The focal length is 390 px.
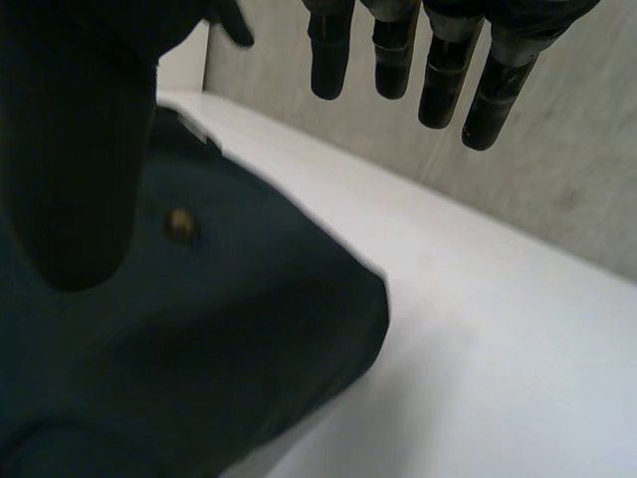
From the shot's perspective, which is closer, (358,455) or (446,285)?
(358,455)

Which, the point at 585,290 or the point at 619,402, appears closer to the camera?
the point at 619,402

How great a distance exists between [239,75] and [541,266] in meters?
0.70

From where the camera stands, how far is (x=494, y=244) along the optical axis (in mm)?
526

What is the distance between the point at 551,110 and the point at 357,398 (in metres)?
0.50

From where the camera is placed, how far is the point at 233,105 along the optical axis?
86.4 cm

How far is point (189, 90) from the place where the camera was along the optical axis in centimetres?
89.4

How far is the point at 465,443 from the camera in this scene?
8.98 inches

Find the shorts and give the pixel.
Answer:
(190,338)

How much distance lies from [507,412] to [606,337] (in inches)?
8.09

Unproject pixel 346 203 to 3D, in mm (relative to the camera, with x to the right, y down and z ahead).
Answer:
(43, -43, 531)

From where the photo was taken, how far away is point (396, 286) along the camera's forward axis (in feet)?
1.21

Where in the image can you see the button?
[180,226]

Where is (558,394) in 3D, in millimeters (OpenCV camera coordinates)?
(181, 118, 288)

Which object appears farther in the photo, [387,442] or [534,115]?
[534,115]

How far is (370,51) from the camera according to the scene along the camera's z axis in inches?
26.42

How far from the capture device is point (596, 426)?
0.27 meters

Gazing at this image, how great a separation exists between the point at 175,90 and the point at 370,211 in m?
0.59

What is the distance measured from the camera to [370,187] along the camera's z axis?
61.1 centimetres
